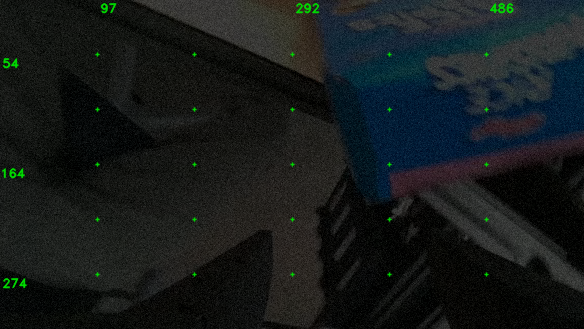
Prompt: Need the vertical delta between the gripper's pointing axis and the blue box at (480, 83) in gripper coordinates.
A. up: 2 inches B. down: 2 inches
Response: A.

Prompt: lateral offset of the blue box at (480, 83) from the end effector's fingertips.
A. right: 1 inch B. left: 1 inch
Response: A.

